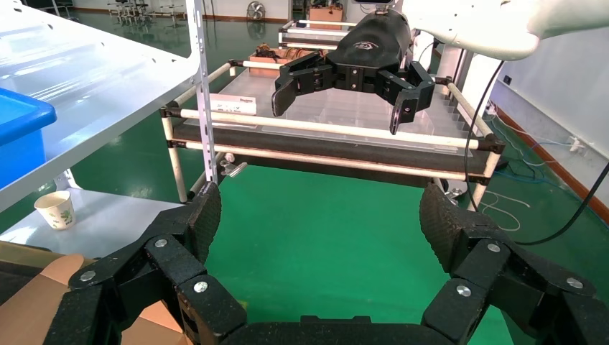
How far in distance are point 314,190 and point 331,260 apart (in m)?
0.216

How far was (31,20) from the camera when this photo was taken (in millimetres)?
670

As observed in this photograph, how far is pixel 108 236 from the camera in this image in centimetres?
78.5

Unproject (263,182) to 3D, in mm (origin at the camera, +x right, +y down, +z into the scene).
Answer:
(-105, 16, 779)

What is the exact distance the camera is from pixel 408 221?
2.251 ft

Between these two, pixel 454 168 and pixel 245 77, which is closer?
pixel 454 168

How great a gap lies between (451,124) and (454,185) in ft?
0.726

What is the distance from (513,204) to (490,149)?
1.478 meters

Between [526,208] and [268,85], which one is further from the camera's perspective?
[526,208]

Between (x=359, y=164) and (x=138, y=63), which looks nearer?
(x=138, y=63)

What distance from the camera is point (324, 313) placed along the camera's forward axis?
0.498 metres

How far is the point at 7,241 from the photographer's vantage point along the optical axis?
693 millimetres

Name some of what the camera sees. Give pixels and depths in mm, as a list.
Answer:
- padded rail rack (329, 143): 1006 mm

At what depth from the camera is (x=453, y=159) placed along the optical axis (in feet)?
3.177

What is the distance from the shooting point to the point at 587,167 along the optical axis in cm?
208.7

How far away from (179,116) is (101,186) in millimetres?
1481

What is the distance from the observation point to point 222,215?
0.674 m

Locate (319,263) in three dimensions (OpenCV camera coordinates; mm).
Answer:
(26, 162, 581)
